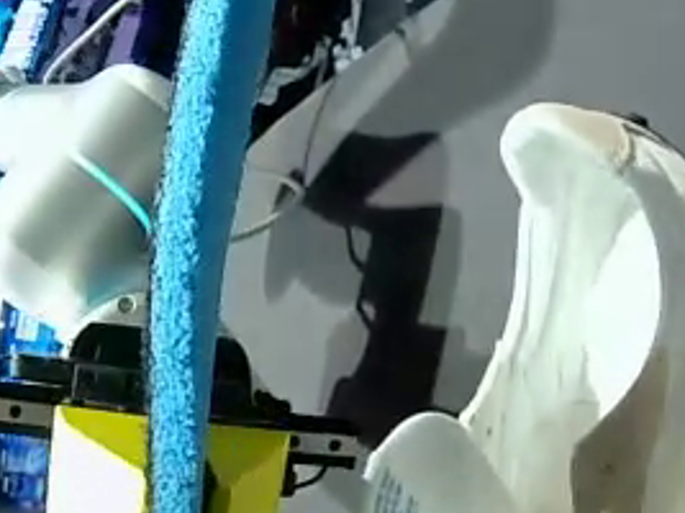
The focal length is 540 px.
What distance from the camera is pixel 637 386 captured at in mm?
129

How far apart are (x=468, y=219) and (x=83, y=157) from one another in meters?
0.258

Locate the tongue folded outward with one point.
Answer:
(591, 421)

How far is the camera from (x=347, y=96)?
2.086ft

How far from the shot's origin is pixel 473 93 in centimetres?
41.3

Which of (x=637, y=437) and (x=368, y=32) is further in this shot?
(x=368, y=32)

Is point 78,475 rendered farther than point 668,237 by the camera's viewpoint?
No

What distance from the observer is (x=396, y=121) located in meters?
0.514

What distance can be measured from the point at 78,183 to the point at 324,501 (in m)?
0.339

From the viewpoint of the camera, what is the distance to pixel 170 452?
58 mm

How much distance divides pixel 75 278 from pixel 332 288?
1.000ft

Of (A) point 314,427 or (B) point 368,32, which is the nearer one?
(A) point 314,427

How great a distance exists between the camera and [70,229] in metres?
0.283

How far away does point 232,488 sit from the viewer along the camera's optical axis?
3.29 inches

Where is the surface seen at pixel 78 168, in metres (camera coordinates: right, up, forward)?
(-0.149, 0.058, 0.290)

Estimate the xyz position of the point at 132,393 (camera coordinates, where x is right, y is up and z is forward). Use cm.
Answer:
(-6.2, -4.0, 14.9)

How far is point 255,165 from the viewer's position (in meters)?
0.928

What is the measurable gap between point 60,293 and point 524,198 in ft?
0.808
